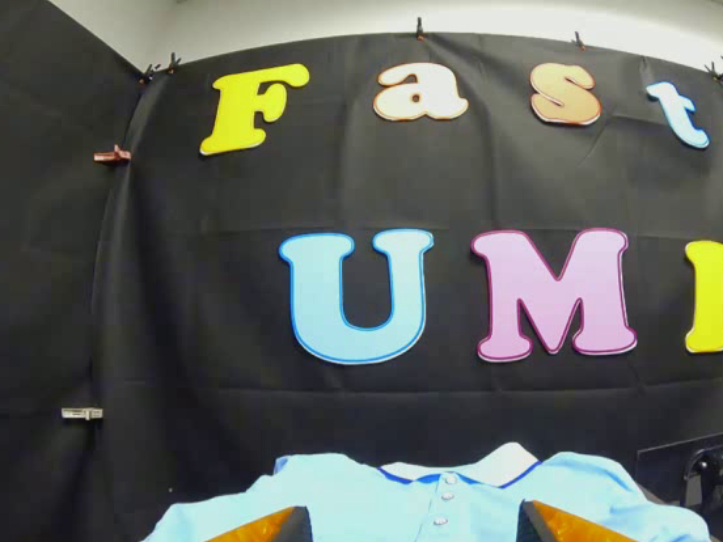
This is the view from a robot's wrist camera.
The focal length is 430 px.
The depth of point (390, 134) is 99 cm.
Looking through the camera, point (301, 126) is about 101 cm away.
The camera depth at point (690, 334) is 77 cm.
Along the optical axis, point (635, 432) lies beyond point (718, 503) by 42 cm.
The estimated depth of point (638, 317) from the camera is 81 cm.
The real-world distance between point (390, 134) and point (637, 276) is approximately 69 cm.
